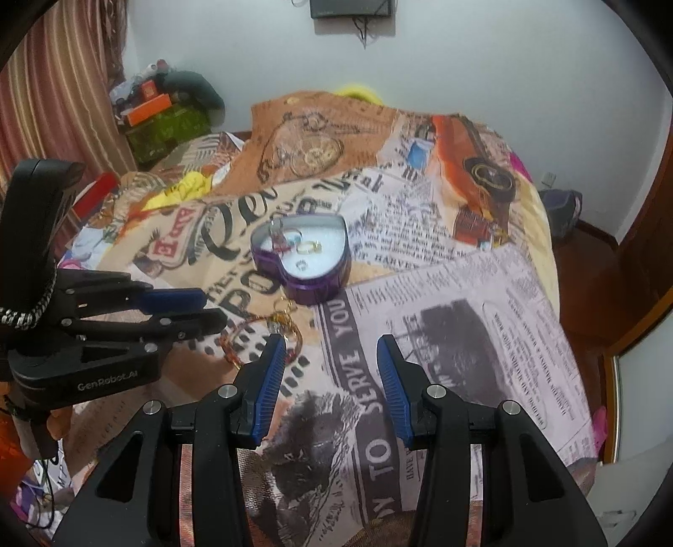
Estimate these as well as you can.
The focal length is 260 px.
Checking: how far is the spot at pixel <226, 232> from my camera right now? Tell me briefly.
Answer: The spot at pixel <226, 232> sits 34.1 centimeters from the camera.
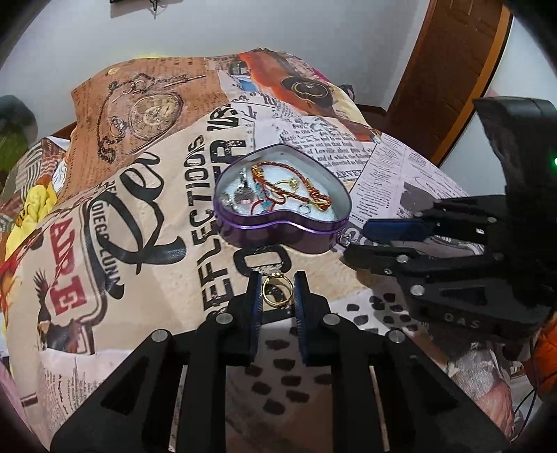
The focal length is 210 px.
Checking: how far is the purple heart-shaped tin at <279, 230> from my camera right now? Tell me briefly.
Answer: The purple heart-shaped tin at <279, 230> sits 14.6 centimeters from the camera.
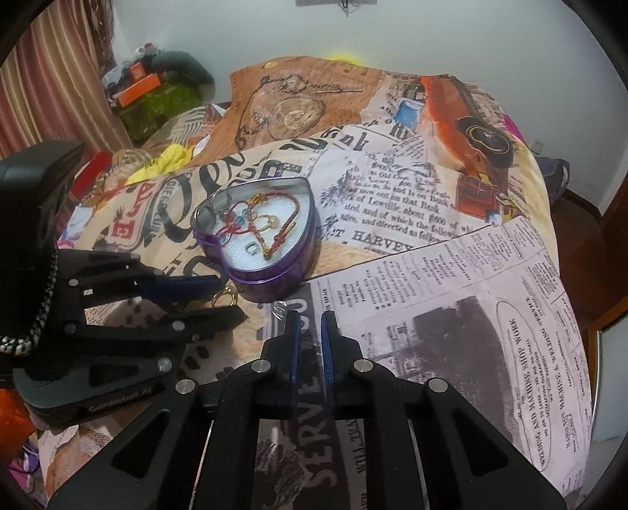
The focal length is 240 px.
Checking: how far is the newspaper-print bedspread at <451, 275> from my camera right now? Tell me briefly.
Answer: The newspaper-print bedspread at <451, 275> sits 15.1 centimeters from the camera.
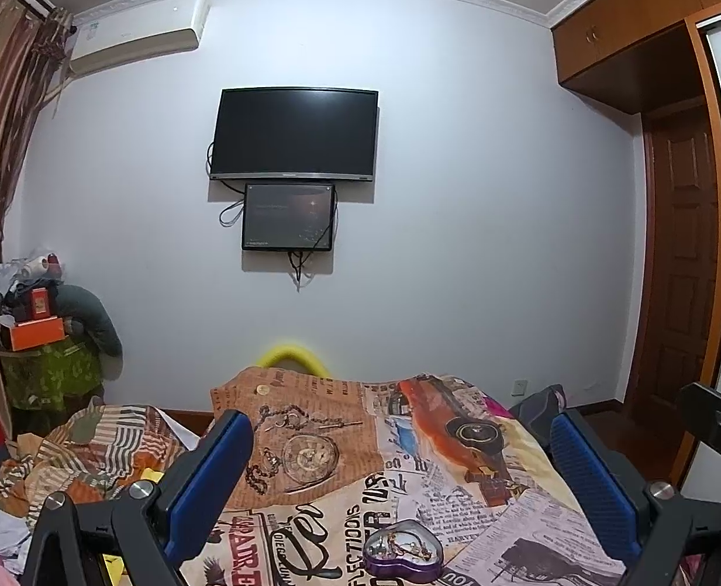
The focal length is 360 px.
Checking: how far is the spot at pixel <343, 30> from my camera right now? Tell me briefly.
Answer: The spot at pixel <343, 30> sits 146.5 centimeters from the camera.
